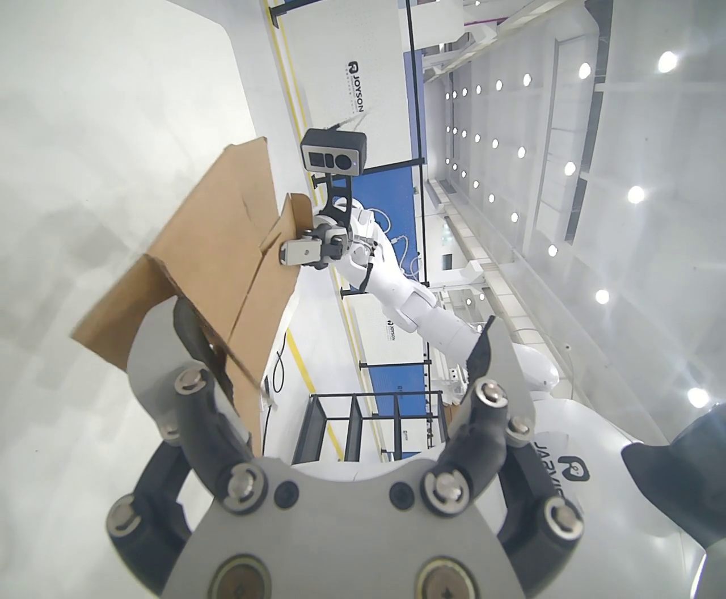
the point at x=125, y=206/the point at x=637, y=278 farther from lens: the point at x=637, y=278
camera depth of the point at x=571, y=224: 13 feet
the point at x=296, y=123 depth value: 9 feet
camera depth of the point at x=349, y=307: 13 feet
the point at x=387, y=344 camera distance: 13 feet
distance from the point at x=125, y=206 to the point at x=387, y=344: 13 feet
range to the point at x=354, y=114: 8 feet
